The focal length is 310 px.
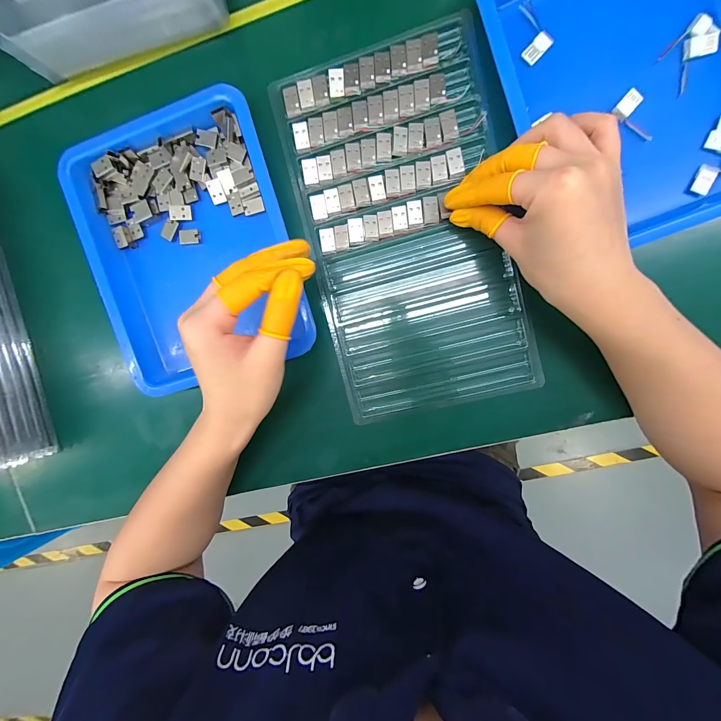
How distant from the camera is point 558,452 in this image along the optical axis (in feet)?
3.327

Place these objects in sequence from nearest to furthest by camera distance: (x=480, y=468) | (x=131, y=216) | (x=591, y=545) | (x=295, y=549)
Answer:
(x=131, y=216) → (x=295, y=549) → (x=480, y=468) → (x=591, y=545)

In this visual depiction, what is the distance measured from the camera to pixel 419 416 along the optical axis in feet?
0.941

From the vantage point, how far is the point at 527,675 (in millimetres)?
160

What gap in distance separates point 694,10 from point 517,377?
0.916 feet

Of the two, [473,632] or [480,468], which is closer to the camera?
[473,632]

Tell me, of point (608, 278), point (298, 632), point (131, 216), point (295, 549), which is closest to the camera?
point (608, 278)

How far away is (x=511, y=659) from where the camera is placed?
169 millimetres

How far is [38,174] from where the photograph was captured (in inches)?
12.12

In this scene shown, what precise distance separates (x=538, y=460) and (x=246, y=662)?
107.0 cm

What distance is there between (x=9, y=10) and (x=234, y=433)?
364 mm

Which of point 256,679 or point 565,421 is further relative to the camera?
point 565,421

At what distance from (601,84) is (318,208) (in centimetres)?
23.0

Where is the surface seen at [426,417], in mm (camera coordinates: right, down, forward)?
(61, 52, 286)

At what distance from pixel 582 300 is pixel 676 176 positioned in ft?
0.487

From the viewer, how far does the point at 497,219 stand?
0.219m

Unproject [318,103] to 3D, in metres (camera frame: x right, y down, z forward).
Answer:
(-0.034, -0.206, 0.251)

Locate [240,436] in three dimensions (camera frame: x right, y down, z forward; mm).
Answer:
(-84, 53, 218)

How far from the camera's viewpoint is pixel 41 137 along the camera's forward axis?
0.294 m

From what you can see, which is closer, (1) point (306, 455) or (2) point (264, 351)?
(2) point (264, 351)

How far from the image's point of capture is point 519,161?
0.647 feet

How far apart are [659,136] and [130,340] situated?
452 mm

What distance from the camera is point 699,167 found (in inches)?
9.15
